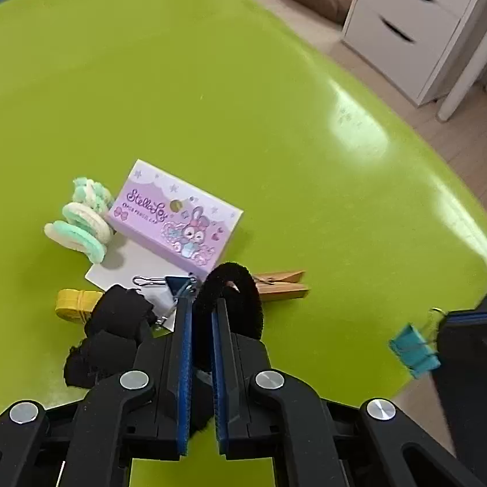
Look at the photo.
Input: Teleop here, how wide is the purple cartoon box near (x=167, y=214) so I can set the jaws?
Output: Close to 3.9 centimetres.
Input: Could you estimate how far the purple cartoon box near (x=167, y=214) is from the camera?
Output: Close to 18.2 centimetres.
